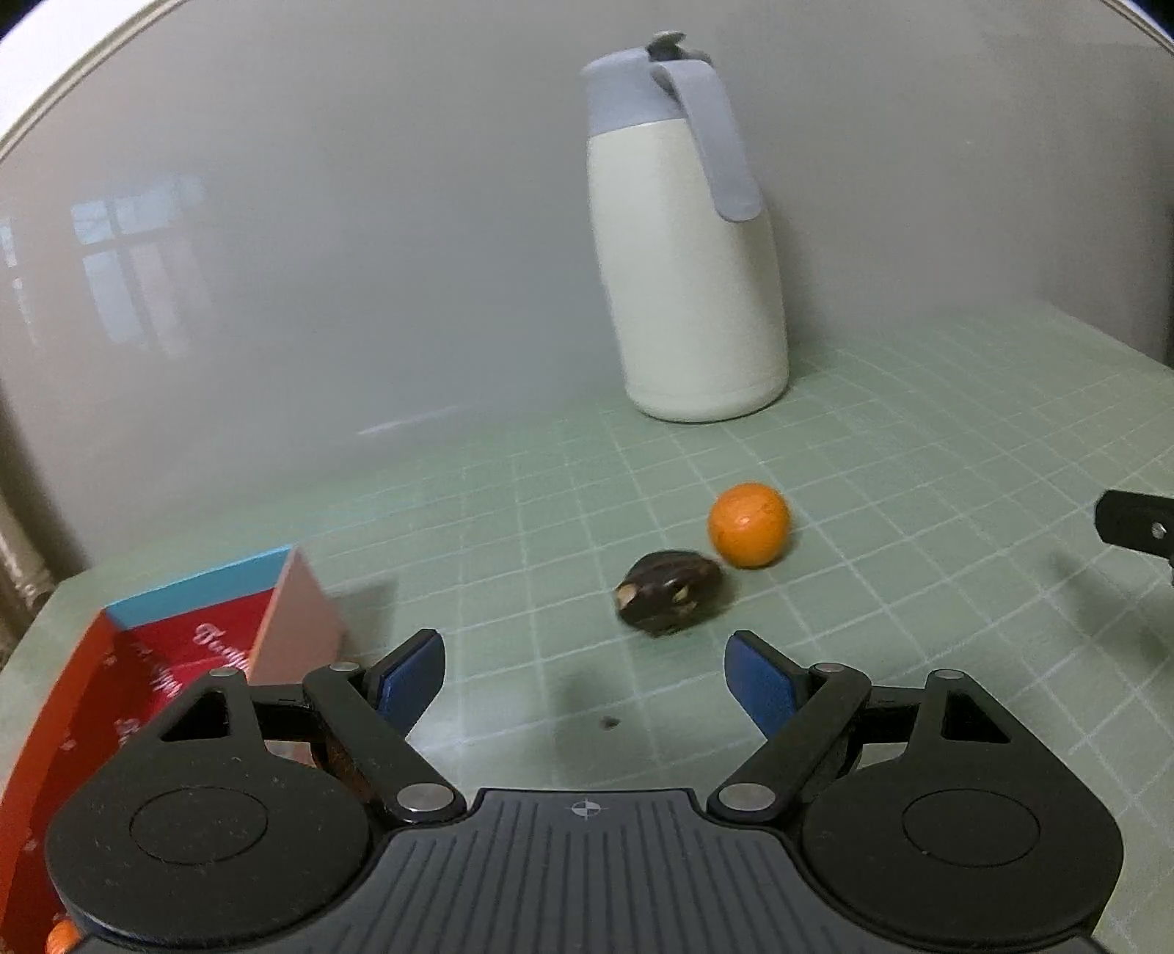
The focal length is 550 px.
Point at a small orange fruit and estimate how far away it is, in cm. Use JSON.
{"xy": [748, 518], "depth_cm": 22.8}
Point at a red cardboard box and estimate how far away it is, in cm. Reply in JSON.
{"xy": [185, 624], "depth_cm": 25.3}
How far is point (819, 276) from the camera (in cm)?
44.3
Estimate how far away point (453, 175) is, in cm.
36.9
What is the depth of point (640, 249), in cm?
31.4
